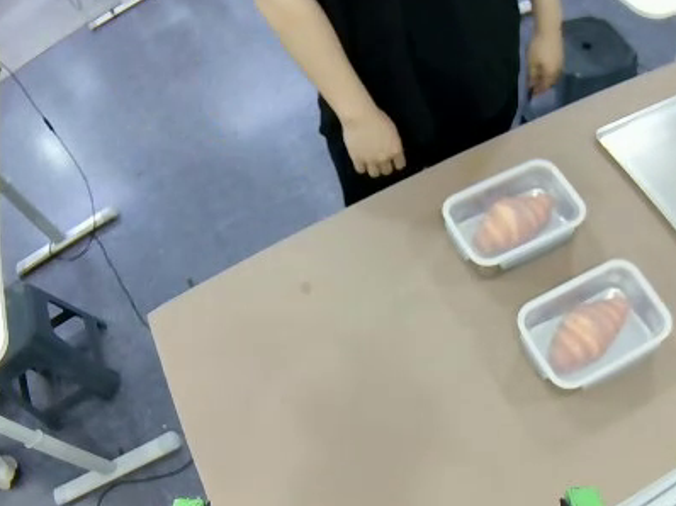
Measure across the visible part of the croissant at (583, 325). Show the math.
Physical size ~ 7.3 cm
Edge pixels: (570, 312), (607, 350)
Size in pixels = sqrt((607 - 570)**2 + (350 - 312)**2) = 53 px
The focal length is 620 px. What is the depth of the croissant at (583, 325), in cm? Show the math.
Depth = focal length * physical size / size in pixels = 620 * 7.3 / 53 = 85.4 cm
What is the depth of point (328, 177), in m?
2.140
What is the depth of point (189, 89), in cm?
247.1
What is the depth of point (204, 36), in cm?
261.5
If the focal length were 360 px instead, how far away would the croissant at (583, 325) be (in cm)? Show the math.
Depth = focal length * physical size / size in pixels = 360 * 7.3 / 53 = 49.6 cm
